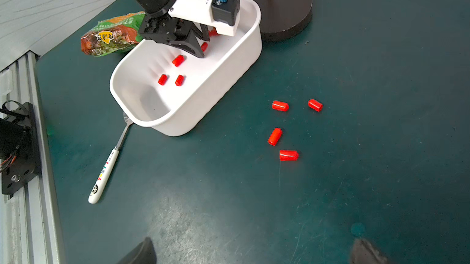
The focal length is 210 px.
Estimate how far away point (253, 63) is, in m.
0.367
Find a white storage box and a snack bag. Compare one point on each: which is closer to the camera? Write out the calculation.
White storage box: at (225, 62), depth ≈ 28.9 cm
Snack bag: at (113, 35), depth ≈ 40.0 cm
Comparison: 28.9 < 40.0
Closer to the camera: white storage box
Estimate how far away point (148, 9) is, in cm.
28.5
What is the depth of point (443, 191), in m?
0.227
